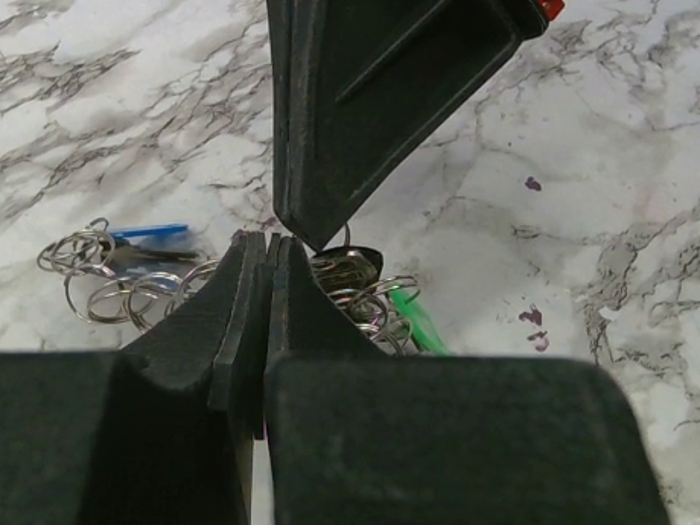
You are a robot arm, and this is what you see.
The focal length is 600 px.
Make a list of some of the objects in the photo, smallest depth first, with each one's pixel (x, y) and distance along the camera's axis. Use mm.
1. green plastic piece: [423, 330]; 250 mm
2. tangled silver metal wire: [92, 250]; 276 mm

